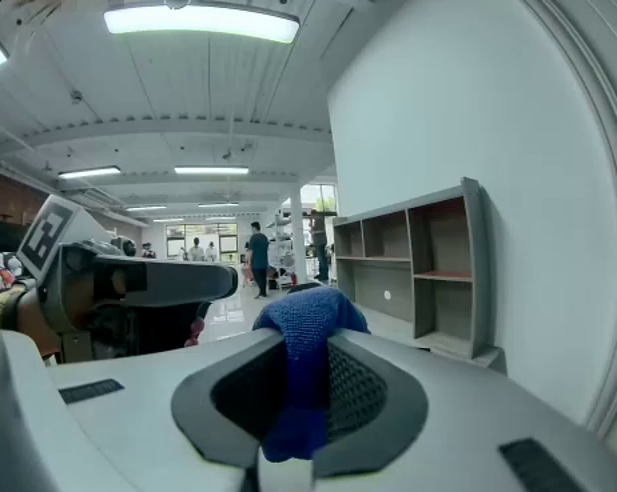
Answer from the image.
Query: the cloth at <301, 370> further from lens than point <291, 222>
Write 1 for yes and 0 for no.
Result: 0
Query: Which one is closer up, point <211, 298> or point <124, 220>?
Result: Point <211, 298> is in front.
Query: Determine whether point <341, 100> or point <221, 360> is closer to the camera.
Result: Point <221, 360>.
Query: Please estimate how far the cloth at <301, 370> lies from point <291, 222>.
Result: The distance is about 4404 millimetres.
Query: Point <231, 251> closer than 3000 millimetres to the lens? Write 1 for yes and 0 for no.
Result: 0
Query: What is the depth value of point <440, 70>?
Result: Its depth is about 596 millimetres.
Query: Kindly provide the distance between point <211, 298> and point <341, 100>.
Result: Somewhere around 1664 millimetres.
